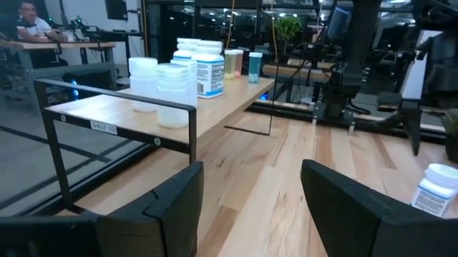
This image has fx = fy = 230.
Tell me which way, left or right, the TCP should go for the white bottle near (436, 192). Right.
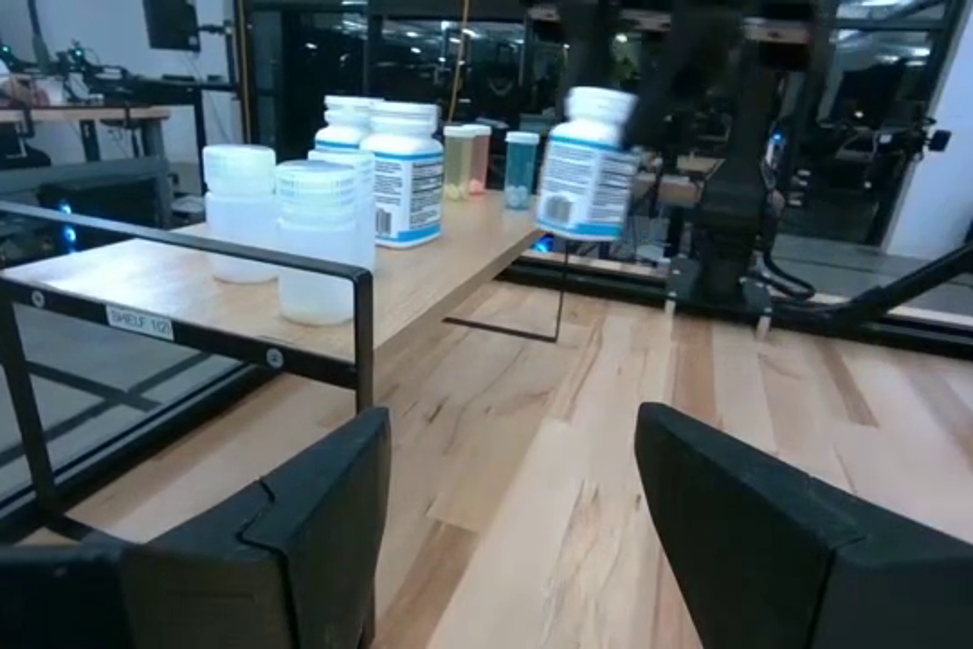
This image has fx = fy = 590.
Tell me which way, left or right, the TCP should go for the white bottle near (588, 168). Right.
